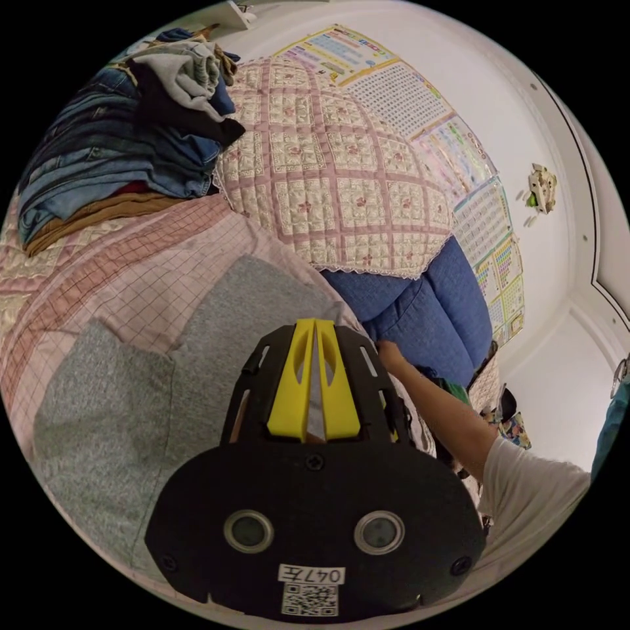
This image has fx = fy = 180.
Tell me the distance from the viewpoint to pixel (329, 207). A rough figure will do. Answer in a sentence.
It's about 4 ft away.
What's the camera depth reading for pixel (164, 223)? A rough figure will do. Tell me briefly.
Roughly 2 ft from the viewpoint.
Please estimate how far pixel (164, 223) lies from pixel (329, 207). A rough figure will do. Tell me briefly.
approx 4 ft
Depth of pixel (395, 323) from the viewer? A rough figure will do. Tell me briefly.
6 ft.
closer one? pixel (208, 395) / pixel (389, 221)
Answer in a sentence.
The nearer one is pixel (208, 395).
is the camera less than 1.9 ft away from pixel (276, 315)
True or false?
False.
